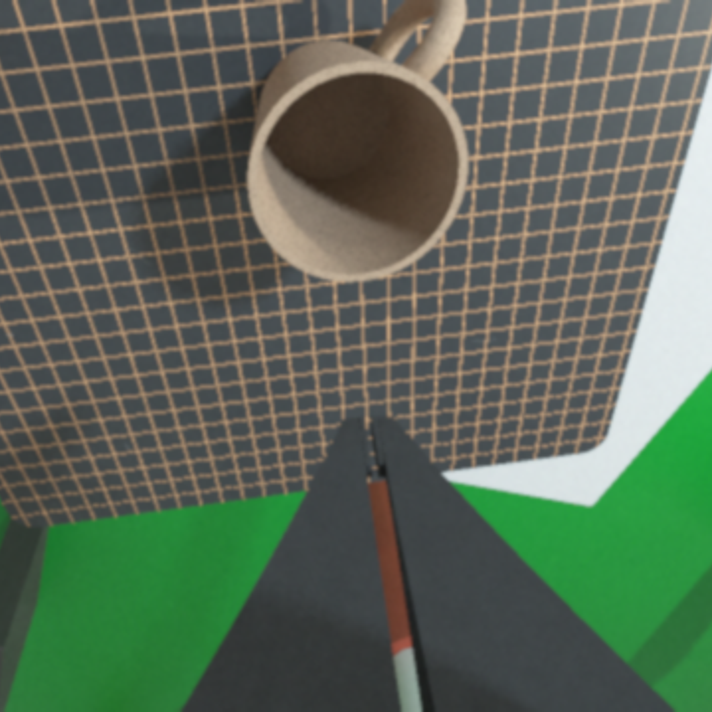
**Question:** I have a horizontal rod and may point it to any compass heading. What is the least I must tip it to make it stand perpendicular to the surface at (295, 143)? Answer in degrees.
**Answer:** 90 deg

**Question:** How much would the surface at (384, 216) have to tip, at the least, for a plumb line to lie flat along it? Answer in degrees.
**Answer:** 4 deg

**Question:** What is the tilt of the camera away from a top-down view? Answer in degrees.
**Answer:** 37 deg

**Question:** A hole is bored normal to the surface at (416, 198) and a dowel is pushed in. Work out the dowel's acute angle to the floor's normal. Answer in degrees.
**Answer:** 86 deg

